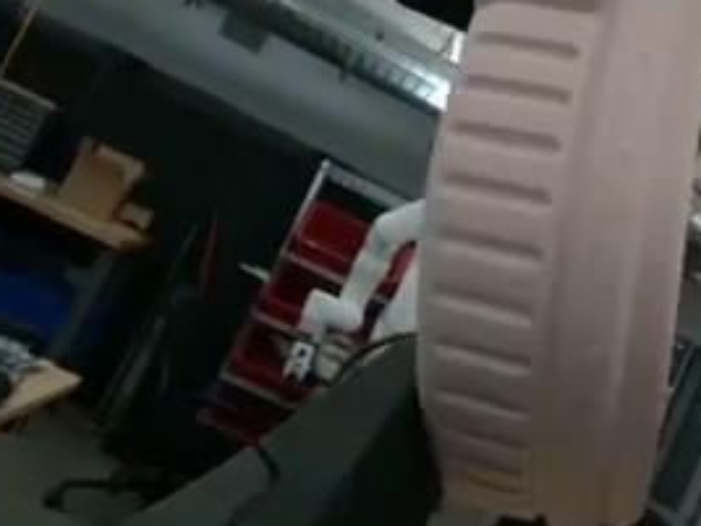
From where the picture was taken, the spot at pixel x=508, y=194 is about 0.3 ft away.
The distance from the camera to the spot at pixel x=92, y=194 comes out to 15.0 ft.
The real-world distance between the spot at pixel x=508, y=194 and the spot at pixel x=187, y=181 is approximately 15.2 ft.
